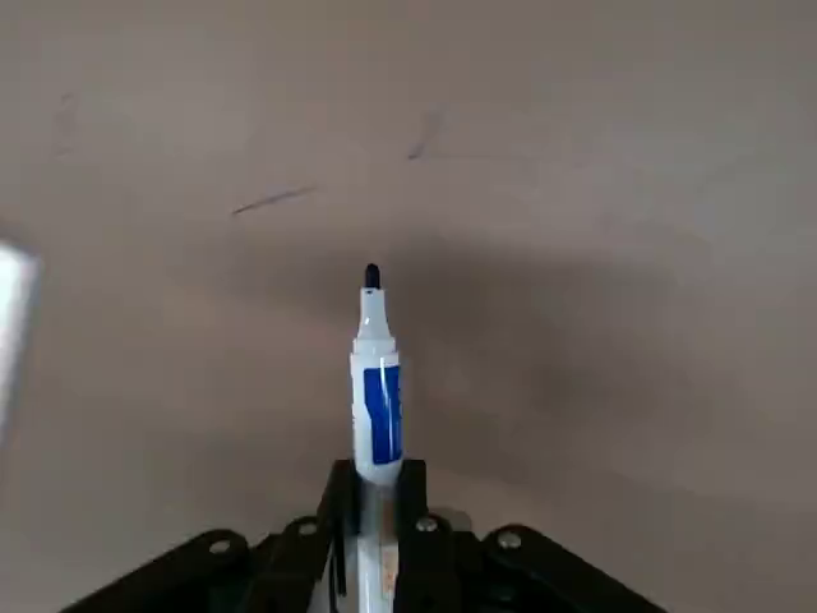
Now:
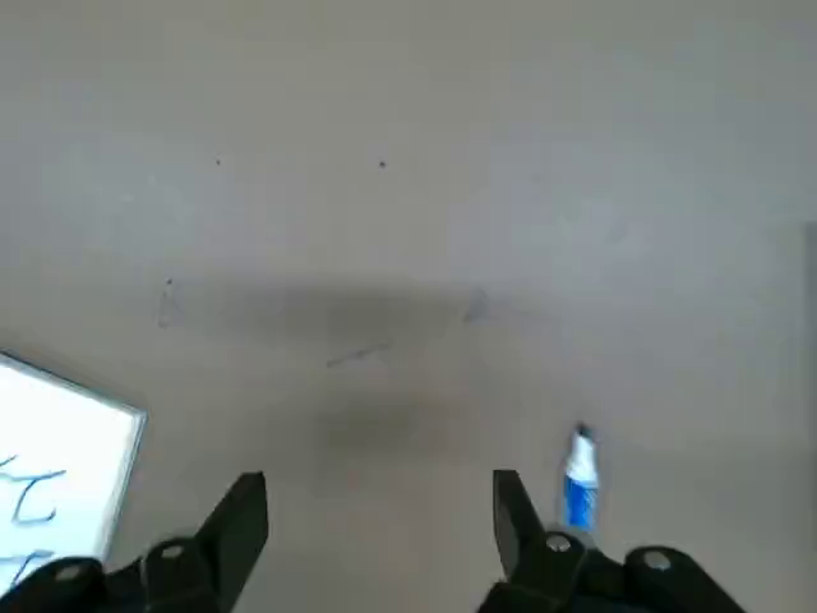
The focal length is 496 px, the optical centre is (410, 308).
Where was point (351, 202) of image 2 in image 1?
out of view
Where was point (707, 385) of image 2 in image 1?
[781, 297]
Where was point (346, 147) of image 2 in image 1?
out of view
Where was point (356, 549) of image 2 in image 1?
[248, 475]
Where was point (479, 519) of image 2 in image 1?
hidden
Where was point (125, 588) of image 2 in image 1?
on the gripper
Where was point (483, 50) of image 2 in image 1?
out of view
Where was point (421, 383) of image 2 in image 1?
[345, 258]
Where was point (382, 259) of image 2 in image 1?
[308, 76]
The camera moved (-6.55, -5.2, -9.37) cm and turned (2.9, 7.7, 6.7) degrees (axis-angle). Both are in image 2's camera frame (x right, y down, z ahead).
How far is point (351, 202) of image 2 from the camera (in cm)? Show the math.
Match in image 1: out of view, so can't triangulate
Depth by eye ≈ 30.1 cm
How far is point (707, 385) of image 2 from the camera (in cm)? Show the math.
Match in image 1: (781, 297)
Lens distortion: small
With the camera's turn undone = (781, 297) rotated by (-2.9, -7.7, -6.7) degrees = (684, 286)
Disparity in y = 286 − 385 = -99 px
Pixels from centre = 286 − 308 = -22 px
Depth = (focal length × move down − pixels from centre × move ahead) ÷ disparity = (496 × (-5.2) − (-22) × (-9.37)) ÷ (-99) = (-2579.2 − 206.14) ÷ (-99) = -2785.34 ÷ (-99) = 28.1 cm
